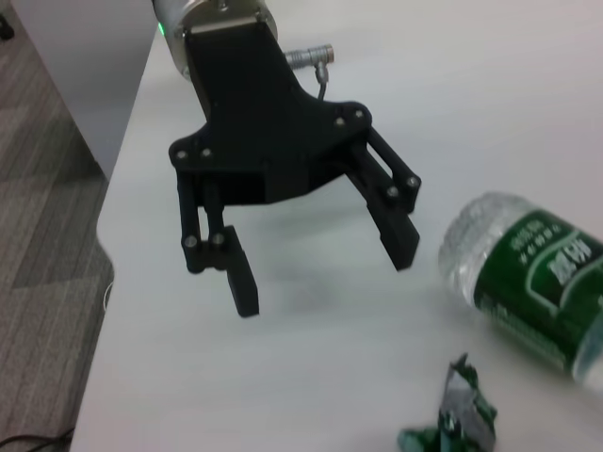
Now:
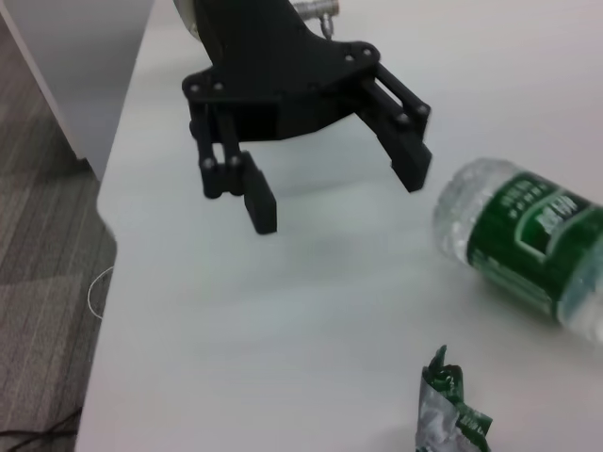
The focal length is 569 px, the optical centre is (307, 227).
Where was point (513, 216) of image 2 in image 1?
[524, 261]
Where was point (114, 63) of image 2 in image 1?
[124, 72]
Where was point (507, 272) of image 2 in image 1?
[516, 321]
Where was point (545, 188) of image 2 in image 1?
[558, 230]
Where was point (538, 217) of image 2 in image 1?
[550, 264]
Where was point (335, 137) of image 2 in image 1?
hidden
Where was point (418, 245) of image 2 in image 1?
[424, 280]
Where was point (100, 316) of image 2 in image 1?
hidden
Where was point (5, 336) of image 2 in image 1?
[21, 339]
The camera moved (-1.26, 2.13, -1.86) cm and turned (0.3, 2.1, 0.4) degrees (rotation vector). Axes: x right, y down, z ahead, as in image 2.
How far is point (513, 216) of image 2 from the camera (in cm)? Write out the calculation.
In image 1: (524, 261)
Lens distortion: small
Corrected for the turn = (524, 261) rotated by (-0.3, -2.1, -0.4) degrees = (501, 262)
Shift in y = 262 - 216 = 46 px
Pixels from centre = 262 - 227 = 35 px
Depth = (focal length · move down - pixels from centre · move ahead) / shift = (569 · 2.13 - 35 · (-1.86)) / 46 = (1211.97 - (-65.1)) / 46 = 1277.07 / 46 = 27.8 cm
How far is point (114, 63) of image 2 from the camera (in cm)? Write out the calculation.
In image 1: (124, 72)
Lens distortion: small
Corrected for the turn = (124, 72) rotated by (-0.3, -2.1, -0.4) degrees = (100, 75)
Shift in x = 100 - 114 = -14 px
Pixels from centre = 100 - 307 = -207 px
Depth = (focal length · move right - pixels from centre · move ahead) / shift = (569 · (-1.26) - (-207) · (-1.86)) / (-14) = (-716.94 - 385.02) / (-14) = -1101.96 / (-14) = 78.7 cm
